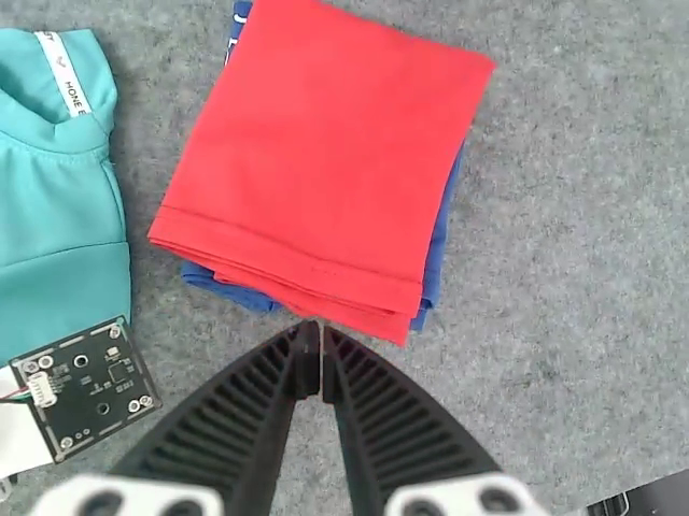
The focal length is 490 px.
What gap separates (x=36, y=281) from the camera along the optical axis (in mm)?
258

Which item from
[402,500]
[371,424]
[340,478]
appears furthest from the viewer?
[340,478]

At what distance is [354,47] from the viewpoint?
261 mm

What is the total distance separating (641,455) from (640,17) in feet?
1.027

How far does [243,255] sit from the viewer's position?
0.233m

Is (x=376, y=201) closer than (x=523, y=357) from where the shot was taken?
Yes

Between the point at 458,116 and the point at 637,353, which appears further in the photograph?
the point at 637,353

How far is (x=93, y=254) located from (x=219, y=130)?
9.7cm

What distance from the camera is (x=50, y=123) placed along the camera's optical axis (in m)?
0.252

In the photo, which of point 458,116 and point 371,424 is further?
point 458,116

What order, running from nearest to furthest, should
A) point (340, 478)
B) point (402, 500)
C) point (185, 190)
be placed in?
point (402, 500) → point (185, 190) → point (340, 478)

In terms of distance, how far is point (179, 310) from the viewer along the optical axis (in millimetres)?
279

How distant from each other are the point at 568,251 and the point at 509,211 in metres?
0.052

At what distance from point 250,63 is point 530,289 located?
226 mm

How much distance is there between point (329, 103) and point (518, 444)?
250mm

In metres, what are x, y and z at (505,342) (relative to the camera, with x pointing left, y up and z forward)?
(-0.109, -0.058, 0.325)

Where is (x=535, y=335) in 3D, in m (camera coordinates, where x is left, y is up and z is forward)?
(-0.131, -0.055, 0.330)

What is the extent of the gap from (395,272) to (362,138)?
0.236ft

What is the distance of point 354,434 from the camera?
0.093 meters

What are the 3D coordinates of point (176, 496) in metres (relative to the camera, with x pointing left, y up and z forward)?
(0.024, -0.036, 0.073)

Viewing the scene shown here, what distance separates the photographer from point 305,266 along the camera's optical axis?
235 millimetres

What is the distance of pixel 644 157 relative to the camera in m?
0.350

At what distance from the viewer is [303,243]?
9.37 inches
